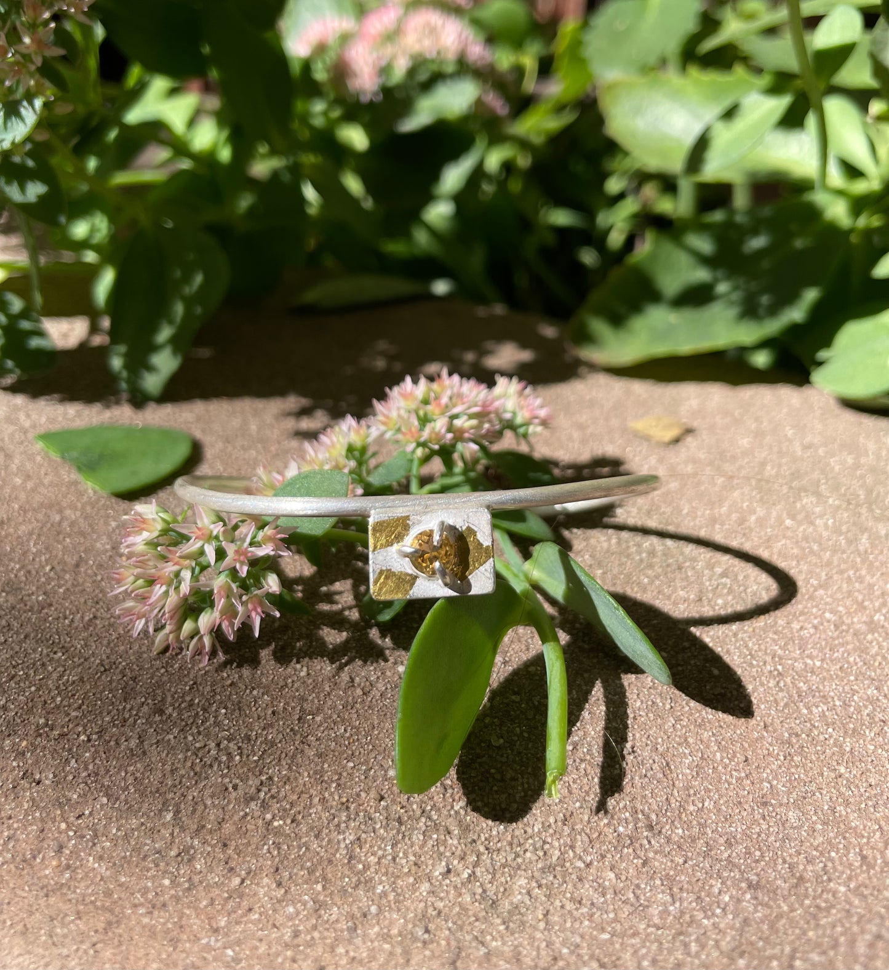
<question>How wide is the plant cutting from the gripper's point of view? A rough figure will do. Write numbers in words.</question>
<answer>Sixty-three millimetres.</answer>
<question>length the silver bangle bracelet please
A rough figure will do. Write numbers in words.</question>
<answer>Sixty-one millimetres.</answer>
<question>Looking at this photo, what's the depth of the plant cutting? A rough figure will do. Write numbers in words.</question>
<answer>One hundred sixty-six millimetres.</answer>
